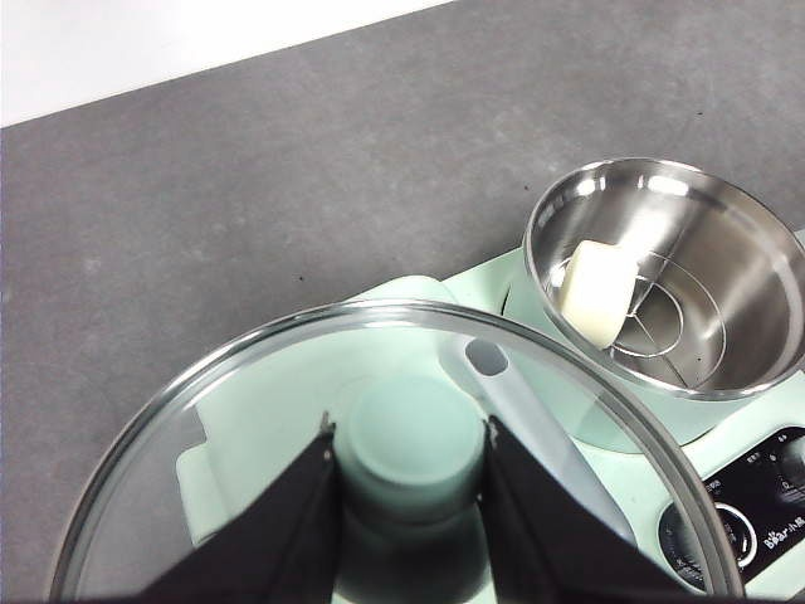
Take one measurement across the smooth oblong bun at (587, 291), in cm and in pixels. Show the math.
Actual span: about 3.9 cm
Edge pixels: (561, 285), (629, 302)
Apparent span = sqrt((629 - 561)^2 + (302 - 285)^2) = 70 px
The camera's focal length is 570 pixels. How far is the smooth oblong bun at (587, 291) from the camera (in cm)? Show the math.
Depth = focal length * actual span / apparent span = 570 * 3.9 / 70 = 31.8 cm
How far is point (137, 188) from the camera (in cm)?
50.3
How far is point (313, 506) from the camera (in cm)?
8.7
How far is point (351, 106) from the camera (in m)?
0.579
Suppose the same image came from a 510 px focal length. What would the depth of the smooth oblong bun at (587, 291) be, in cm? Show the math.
Depth = focal length * actual span / apparent span = 510 * 3.9 / 70 = 28.4 cm
